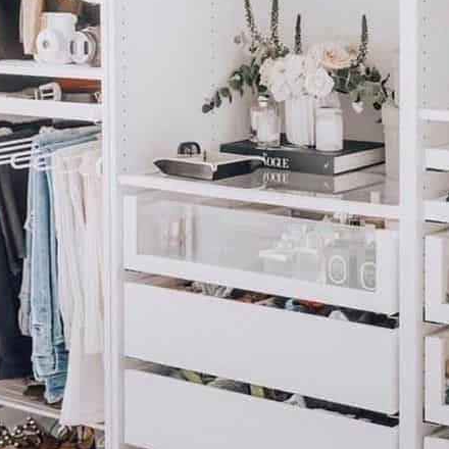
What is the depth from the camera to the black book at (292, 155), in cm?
280.3
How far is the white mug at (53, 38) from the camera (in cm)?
304.1
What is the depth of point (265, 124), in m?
2.955
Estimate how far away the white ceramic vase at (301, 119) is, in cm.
290.0
